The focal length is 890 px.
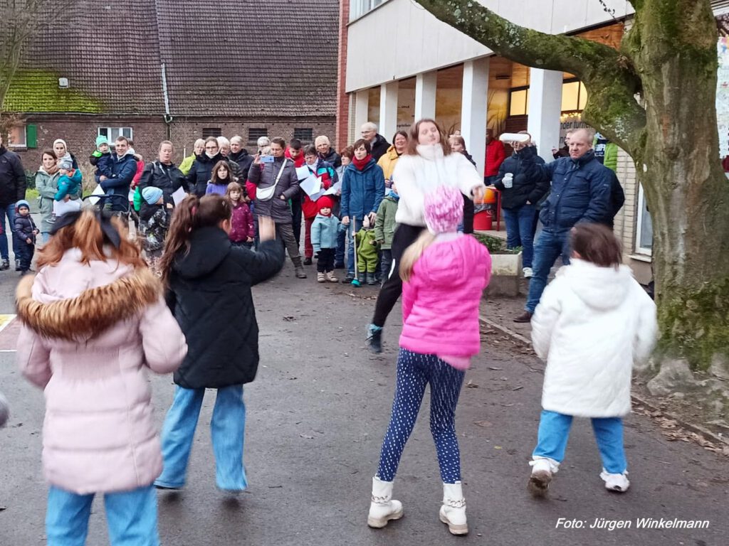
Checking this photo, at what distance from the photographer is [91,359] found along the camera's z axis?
3.36m

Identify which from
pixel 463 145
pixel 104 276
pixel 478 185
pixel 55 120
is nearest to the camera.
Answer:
pixel 104 276

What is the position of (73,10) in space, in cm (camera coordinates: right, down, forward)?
(-1390, -1257, 4241)

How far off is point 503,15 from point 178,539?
12.6 metres

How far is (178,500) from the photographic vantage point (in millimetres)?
4824

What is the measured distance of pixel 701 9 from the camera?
6.48m

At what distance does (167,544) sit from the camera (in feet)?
14.1

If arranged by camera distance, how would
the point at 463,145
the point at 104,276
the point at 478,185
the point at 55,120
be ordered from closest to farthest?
the point at 104,276, the point at 478,185, the point at 463,145, the point at 55,120

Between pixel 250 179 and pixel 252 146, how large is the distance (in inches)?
1196

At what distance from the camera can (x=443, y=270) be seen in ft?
14.1

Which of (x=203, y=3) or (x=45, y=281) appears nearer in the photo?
(x=45, y=281)

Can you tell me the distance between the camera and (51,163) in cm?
1355

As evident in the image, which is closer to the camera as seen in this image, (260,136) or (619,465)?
(619,465)

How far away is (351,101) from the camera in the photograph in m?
26.8

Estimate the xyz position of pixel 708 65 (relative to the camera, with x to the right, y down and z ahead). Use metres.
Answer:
(2.54, -1.53, 6.56)

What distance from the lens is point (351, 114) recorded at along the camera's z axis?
26797 millimetres

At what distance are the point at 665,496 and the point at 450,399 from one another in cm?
152

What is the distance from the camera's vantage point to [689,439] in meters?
5.93

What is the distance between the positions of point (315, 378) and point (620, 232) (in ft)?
20.6

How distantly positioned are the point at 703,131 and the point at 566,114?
40.2ft

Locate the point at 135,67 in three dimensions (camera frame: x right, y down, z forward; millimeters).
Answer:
(-10867, -9751, 42125)

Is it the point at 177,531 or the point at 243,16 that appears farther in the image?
the point at 243,16

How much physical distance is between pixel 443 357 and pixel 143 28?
42124 millimetres
